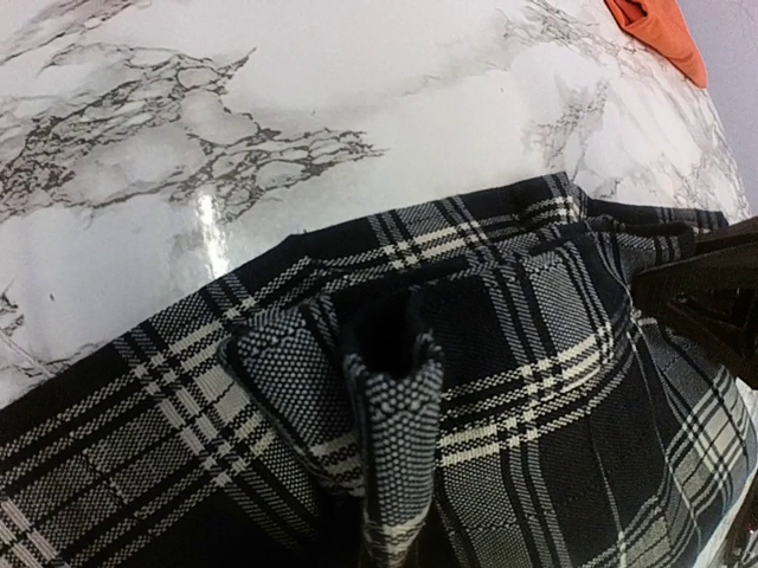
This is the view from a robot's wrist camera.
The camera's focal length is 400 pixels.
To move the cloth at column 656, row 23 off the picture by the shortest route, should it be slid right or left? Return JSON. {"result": "right"}
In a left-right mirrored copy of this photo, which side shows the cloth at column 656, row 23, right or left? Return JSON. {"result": "left"}
